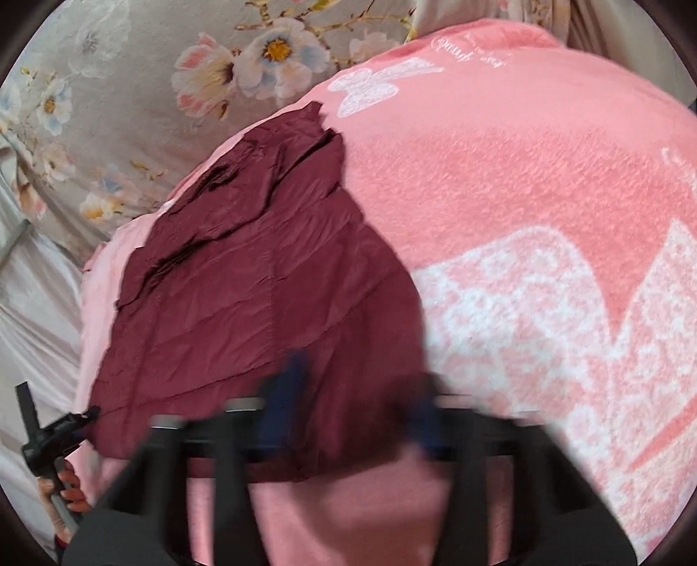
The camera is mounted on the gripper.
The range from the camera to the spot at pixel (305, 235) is 7.8 inches.
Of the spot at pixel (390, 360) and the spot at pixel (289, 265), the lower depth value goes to the spot at pixel (390, 360).
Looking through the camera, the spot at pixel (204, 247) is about 10.0 inches away.
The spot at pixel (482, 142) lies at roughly 7.2 inches from the camera.
